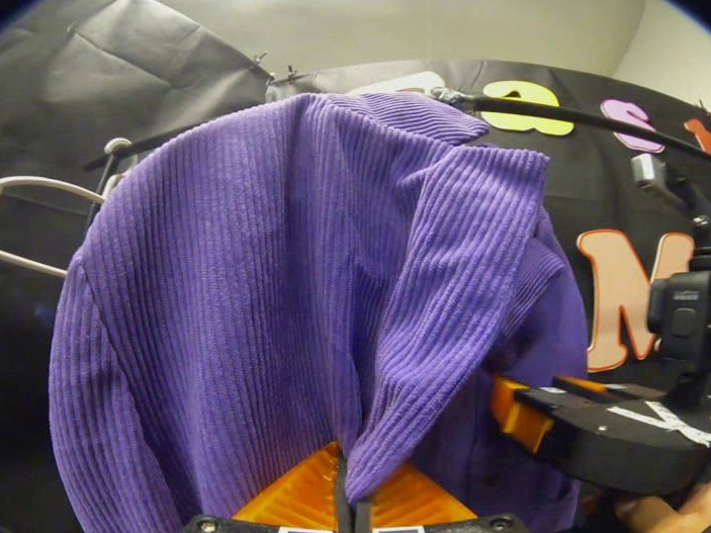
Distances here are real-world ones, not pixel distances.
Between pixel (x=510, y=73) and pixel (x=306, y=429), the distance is 39.5 inches.
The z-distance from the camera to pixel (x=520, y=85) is 25.3 inches.
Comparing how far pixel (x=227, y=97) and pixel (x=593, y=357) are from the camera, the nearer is pixel (x=593, y=357).
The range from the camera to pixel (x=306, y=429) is 4.3 inches.
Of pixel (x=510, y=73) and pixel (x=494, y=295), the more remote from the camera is pixel (x=510, y=73).
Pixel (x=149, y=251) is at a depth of 3.8 inches.
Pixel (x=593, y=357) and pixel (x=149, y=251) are 23.1 inches apart.
